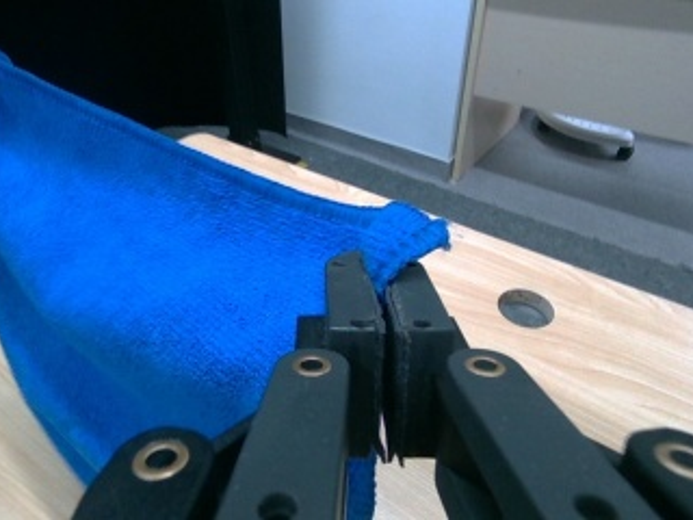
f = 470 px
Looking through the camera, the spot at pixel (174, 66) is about 1.51m away.
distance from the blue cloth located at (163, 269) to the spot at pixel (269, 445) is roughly 0.13m
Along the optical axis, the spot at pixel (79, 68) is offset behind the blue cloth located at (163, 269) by 1.10m.
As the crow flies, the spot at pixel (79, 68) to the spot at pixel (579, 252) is 1.51m.
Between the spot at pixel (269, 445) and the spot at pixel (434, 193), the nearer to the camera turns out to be the spot at pixel (269, 445).
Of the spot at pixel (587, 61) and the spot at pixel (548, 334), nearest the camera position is the spot at pixel (548, 334).
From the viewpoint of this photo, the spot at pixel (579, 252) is 1.40m away.
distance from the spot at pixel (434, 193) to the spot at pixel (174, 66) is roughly 0.96m
